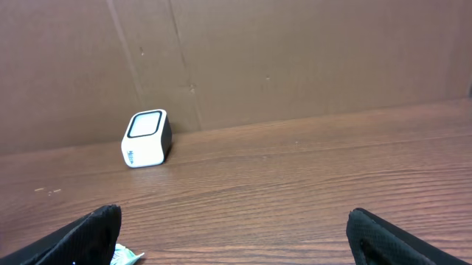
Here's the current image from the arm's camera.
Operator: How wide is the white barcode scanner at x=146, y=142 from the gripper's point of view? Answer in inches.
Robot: My estimate is 4.3 inches.
